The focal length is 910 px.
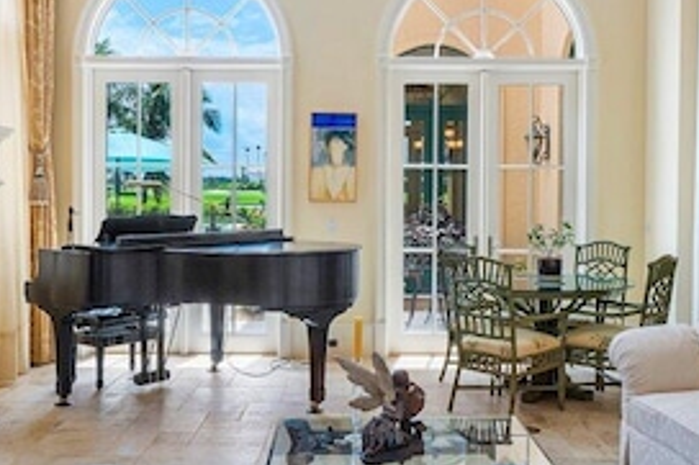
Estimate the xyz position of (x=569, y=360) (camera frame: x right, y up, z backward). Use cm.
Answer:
(141, -82, -588)

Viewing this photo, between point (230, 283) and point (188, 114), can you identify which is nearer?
point (230, 283)

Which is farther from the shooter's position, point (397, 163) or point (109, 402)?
point (397, 163)

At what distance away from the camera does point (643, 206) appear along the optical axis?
732cm

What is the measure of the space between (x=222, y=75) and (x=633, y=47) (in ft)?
10.8

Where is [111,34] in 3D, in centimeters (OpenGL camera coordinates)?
(-192, 161, -736)

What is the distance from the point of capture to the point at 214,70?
731 centimetres

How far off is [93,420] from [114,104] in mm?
2908

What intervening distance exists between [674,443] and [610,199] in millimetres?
3848

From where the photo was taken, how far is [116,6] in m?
7.35

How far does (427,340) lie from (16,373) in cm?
315

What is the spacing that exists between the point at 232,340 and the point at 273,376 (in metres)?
0.89

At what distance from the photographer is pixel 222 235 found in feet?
19.2

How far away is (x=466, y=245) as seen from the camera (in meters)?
7.46

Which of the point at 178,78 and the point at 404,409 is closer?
the point at 404,409

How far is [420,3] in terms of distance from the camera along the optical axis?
24.0 feet

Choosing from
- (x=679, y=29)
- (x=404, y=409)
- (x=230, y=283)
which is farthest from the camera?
(x=679, y=29)

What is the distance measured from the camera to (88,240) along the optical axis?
7438mm

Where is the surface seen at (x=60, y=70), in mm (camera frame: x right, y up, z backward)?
(-2298, 1293, -7245)

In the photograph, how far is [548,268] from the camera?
19.8 ft

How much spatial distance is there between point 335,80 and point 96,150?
2.02 metres

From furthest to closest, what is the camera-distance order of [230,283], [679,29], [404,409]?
[679,29], [230,283], [404,409]

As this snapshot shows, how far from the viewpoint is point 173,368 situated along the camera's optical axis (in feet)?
22.7
